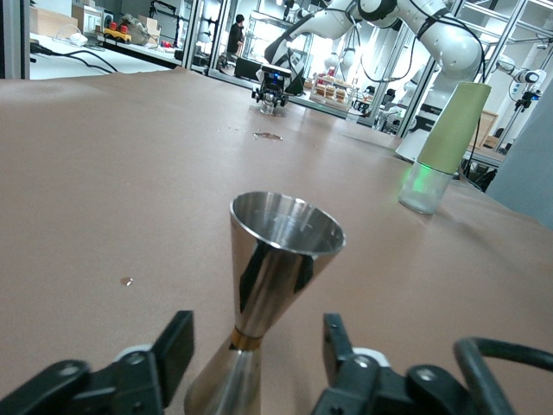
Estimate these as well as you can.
Determine the left-right offset of the silvery hourglass jigger near (x=269, y=285) from the fingertips. In centimetres, please. Digits only. Count right as positive.
Answer: 0.7
how far is the silvery hourglass jigger near (x=269, y=285) off the gripper line vertically in the hand cam
In centimetres, please. Digits only. Use signs: + is up.
Answer: 3.7
